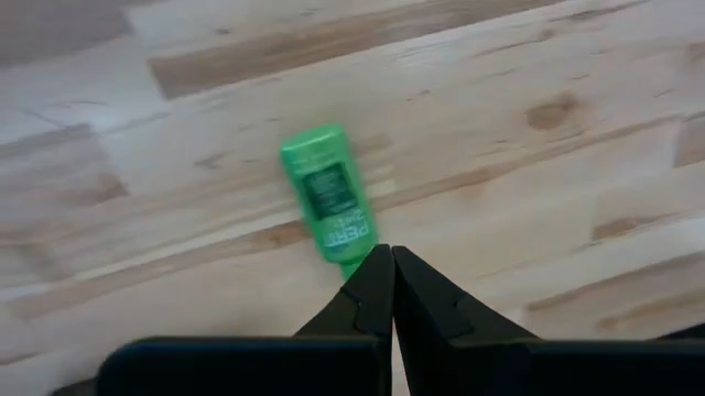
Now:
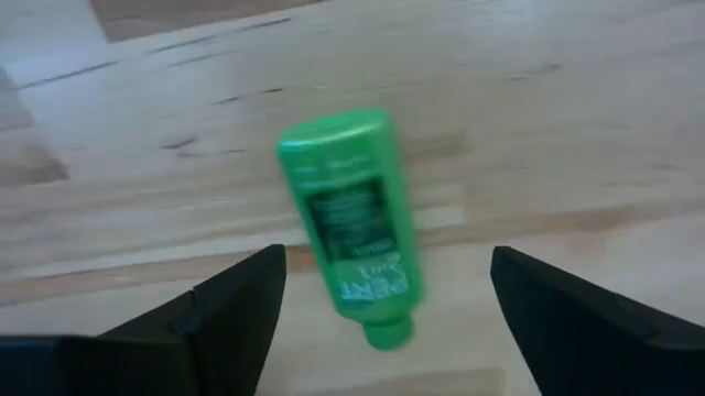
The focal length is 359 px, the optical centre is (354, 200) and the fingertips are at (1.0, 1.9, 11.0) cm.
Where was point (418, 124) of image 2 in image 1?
[358, 131]
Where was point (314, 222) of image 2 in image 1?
[307, 195]
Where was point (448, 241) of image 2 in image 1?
[389, 205]
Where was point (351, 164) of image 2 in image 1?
[326, 155]
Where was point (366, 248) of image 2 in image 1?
[339, 206]
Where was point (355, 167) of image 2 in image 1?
[328, 157]
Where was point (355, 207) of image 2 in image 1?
[329, 182]
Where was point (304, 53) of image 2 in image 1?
[290, 96]
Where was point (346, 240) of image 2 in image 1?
[326, 203]
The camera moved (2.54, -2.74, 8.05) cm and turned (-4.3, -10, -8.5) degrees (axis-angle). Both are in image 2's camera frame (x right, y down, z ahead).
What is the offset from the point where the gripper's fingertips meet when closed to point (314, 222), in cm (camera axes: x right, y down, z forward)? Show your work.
Same point in image 1: (307, 195)
Lens distortion: small
Corrected for the turn = (307, 195) rotated by (4.3, 10, 8.5) degrees = (373, 166)
Disparity in x = 373 − 314 = 59 px
Pixels from centre = 373 − 354 = 19 px
Depth = (focal length × move right − pixels from centre × move ahead) ÷ disparity = (359 × 2.54 − 19 × 8.05) ÷ 59 = (911.86 − 152.95) ÷ 59 = 758.91 ÷ 59 = 12.9 cm
Right of the camera = (x − centre x) × depth ÷ focal length = (314 − 354) × 12.9 ÷ 359 = -1.4 cm
Down from the camera = (y − centre y) × depth ÷ focal length = (222 − 200) × 12.9 ÷ 359 = 0.8 cm
From the fingertips = (right, down, depth) − fingertips = (-1.4, 0.8, 12.9) − (1.0, 1.9, 11.0) = (-2.4, -1.1, 1.9) cm
If I closed now, would that point be between the fingertips? no
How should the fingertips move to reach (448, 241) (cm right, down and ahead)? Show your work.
Same point in image 1: (389, 205)
Lens distortion: small
Corrected for the turn = (389, 205) rotated by (4.3, 10, 8.5) degrees = (455, 188)
Disparity in y = 188 − 241 = -53 px
Pixels from centre = 188 − 200 = -12 px
Depth = (focal length × move down − pixels from centre × move ahead) ÷ disparity = (359 × (-2.74) − (-12) × 8.05) ÷ (-53) = (-983.66 − (-96.6)) ÷ (-53) = -887.06 ÷ (-53) = 16.7 cm
Right of the camera = (x − centre x) × depth ÷ focal length = (448 − 354) × 16.7 ÷ 359 = 4.4 cm
Down from the camera = (y − centre y) × depth ÷ focal length = (241 − 200) × 16.7 ÷ 359 = 1.9 cm
From the fingertips = (right, down, depth) − fingertips = (4.4, 1.9, 16.7) − (1.0, 1.9, 11.0) = (3.4, 0.0, 5.7) cm
If I closed now, would that point be between the fingertips? no
